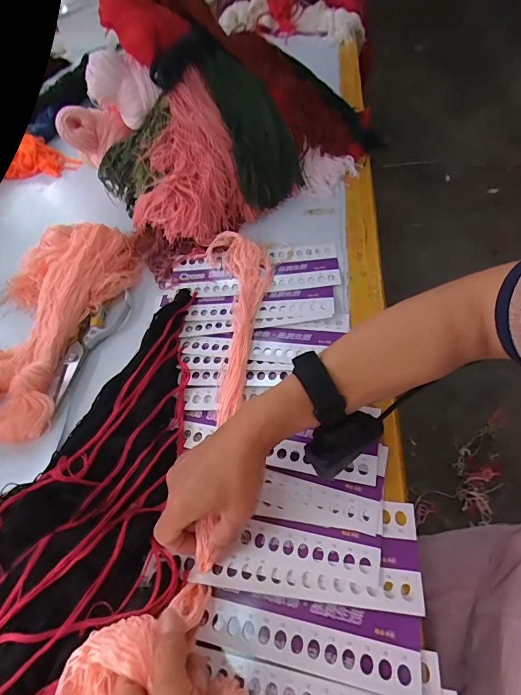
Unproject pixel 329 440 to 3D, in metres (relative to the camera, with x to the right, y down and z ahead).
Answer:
(0.059, 0.079, 0.320)

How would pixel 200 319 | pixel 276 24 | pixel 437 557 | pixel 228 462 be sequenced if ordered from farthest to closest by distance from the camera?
pixel 276 24 → pixel 200 319 → pixel 437 557 → pixel 228 462

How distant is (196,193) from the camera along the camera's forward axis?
551 millimetres

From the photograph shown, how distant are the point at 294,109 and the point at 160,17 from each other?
229 mm

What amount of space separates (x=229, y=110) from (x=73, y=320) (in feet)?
1.250

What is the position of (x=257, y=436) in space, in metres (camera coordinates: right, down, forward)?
(-0.002, 0.071, 0.300)

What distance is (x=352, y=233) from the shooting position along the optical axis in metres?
0.569

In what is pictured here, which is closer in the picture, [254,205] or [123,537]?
[123,537]

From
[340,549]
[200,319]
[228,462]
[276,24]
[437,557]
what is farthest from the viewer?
[276,24]

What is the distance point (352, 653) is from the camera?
0.961 ft

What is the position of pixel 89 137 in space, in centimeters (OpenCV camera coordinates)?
(-27.6, -33.8, 60.6)

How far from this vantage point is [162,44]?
530 millimetres

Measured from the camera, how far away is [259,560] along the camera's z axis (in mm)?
338

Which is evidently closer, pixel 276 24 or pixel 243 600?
pixel 243 600

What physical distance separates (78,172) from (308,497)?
781 mm

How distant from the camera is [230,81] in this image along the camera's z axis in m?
0.579

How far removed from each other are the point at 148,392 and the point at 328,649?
29.1 cm

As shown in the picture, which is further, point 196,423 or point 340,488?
point 196,423

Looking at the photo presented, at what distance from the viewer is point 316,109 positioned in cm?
65.6

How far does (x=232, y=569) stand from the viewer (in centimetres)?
33.7

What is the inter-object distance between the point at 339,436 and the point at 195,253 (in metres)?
0.375

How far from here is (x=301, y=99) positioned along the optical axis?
616mm

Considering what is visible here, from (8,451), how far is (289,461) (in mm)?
327
